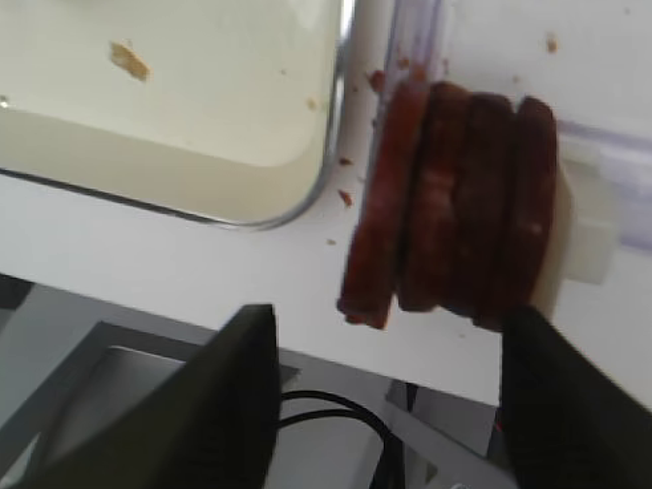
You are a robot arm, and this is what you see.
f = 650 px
The left/right gap between the gripper fingers and the meat patty at pixel (430, 221) measures 0.9 cm to the right.
In the camera picture, the vertical way to aim at the meat patty at pixel (430, 221) is up.
The gripper's remaining advance to be level with the meat patty at pixel (430, 221) is 3.3 cm.
